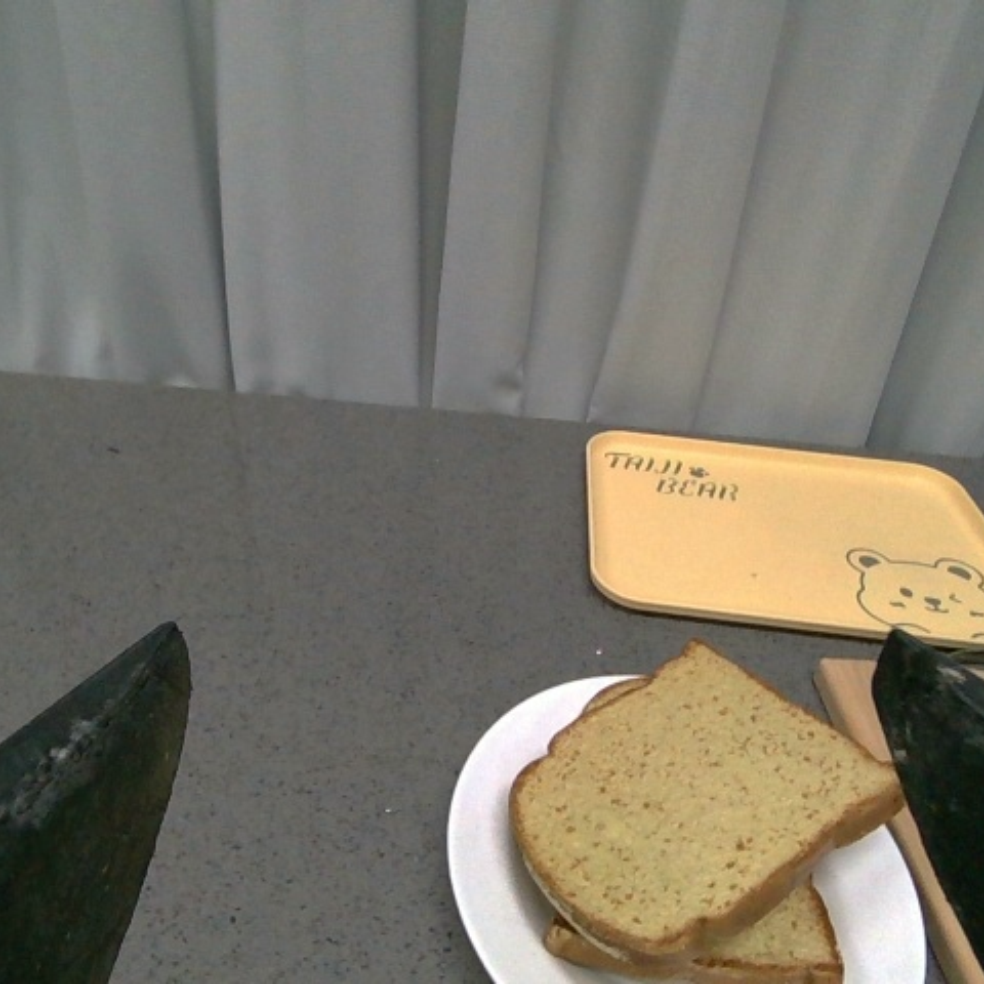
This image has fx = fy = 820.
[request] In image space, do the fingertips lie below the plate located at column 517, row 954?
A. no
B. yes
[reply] A. no
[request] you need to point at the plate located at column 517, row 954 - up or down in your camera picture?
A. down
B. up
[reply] A. down
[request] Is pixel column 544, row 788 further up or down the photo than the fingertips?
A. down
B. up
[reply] A. down
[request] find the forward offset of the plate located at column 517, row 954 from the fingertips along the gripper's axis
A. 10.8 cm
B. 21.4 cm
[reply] A. 10.8 cm
